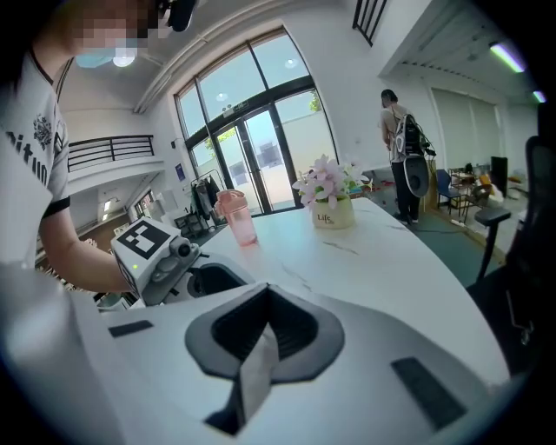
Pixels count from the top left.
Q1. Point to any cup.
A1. [236, 217]

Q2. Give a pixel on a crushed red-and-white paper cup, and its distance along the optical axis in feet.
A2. Not in the image.

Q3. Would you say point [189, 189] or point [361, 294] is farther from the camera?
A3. point [189, 189]

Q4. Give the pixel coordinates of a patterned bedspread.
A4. Not in this picture.

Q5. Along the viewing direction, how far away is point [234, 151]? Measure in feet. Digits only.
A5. 9.1

